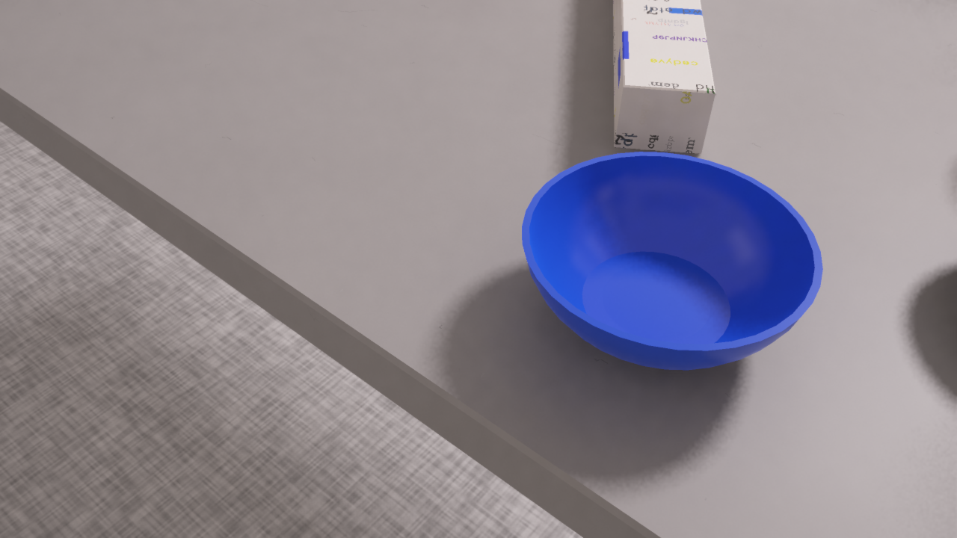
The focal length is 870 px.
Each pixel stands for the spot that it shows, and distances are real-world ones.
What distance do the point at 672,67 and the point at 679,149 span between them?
0.041m

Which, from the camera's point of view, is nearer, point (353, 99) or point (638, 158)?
point (638, 158)

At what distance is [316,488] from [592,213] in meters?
0.905

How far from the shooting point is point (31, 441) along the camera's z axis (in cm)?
123.0

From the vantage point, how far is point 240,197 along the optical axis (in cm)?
41.6

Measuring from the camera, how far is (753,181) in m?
0.368

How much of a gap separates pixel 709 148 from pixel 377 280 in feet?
0.631

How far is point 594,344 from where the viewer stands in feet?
1.048

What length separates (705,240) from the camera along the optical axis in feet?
1.253

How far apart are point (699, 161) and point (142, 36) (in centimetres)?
34.8

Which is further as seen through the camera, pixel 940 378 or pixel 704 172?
pixel 704 172

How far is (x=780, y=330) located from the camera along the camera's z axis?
0.306 m

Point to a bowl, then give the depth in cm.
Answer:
[670,258], 38.3 cm

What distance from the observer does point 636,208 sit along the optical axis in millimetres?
388

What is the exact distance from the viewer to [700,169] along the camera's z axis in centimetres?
37.8

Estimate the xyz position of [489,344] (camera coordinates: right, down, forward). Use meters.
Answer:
(0.004, 0.031, 0.350)

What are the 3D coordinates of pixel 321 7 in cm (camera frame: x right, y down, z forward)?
(-10.1, -16.7, 55.7)

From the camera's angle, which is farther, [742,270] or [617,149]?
[617,149]
